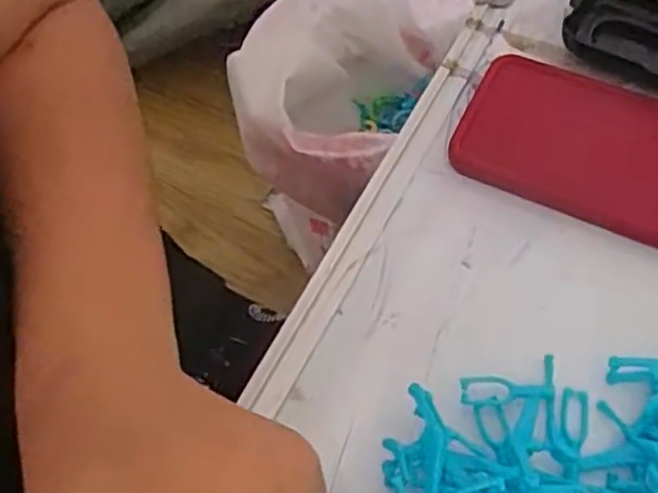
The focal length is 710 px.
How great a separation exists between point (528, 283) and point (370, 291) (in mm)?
74

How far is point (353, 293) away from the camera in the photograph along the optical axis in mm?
336

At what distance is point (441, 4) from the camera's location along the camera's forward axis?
0.710 meters

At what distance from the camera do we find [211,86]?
1.067 m

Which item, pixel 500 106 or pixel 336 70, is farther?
pixel 336 70

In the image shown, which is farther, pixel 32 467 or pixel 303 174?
pixel 303 174

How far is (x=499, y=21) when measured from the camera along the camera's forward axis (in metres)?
0.393

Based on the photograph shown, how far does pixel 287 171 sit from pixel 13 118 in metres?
0.293

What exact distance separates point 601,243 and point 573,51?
10.8 cm

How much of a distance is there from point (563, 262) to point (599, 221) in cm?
2.7

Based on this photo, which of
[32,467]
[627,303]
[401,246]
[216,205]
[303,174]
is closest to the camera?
[32,467]

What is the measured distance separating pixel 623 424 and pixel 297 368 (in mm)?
141

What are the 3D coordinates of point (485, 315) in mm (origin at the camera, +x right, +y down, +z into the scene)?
(72, 32, 322)

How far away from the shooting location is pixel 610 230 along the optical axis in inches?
12.95

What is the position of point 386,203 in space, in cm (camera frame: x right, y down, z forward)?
(2.9, -2.2, 35.6)

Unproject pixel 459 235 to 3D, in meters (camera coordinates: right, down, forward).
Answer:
(0.064, -0.005, 0.345)

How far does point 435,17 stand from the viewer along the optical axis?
2.340 ft

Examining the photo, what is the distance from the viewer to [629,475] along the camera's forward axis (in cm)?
27.3

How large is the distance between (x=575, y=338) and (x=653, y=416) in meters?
0.046

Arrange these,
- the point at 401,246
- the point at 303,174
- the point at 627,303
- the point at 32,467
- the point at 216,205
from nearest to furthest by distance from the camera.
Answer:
the point at 32,467 → the point at 627,303 → the point at 401,246 → the point at 303,174 → the point at 216,205

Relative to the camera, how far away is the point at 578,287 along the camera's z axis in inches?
12.60

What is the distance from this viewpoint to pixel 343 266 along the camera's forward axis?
0.342 m

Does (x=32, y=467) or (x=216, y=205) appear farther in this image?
(x=216, y=205)
